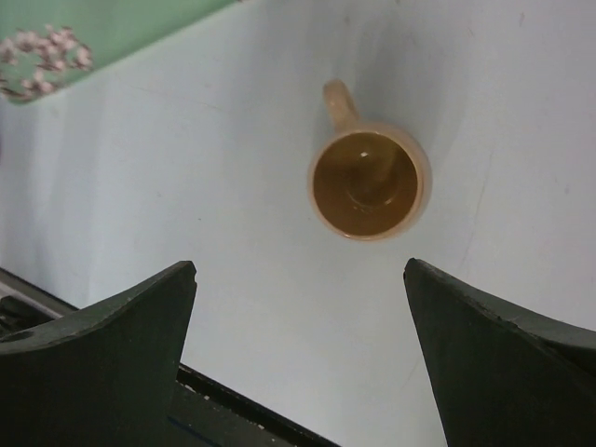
camera distance the surface at (245, 321) minus the surface at (559, 68)	0.120 metres
spatial distance the tan mug located at (368, 182) to the surface at (331, 360)	0.199 metres
camera-to-tan mug located at (368, 182) distance	0.351 metres
distance camera to the surface at (483, 169)	0.327 metres
the surface at (43, 281) depth value	0.497 metres
range delta the surface at (405, 427) minus the surface at (460, 133)	0.062 metres
the surface at (331, 360) distance from viewpoint	0.399 metres
the surface at (245, 321) to the surface at (460, 133) straight line	0.300 metres
